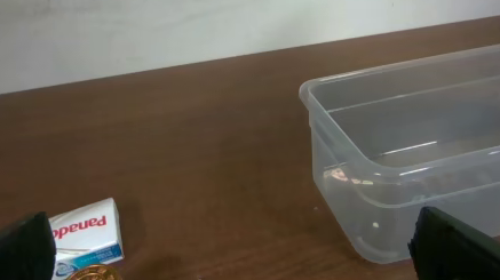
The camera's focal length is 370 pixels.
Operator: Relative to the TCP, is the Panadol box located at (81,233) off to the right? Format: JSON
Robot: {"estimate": false}
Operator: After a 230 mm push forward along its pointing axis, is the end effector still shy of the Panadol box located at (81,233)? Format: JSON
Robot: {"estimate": false}
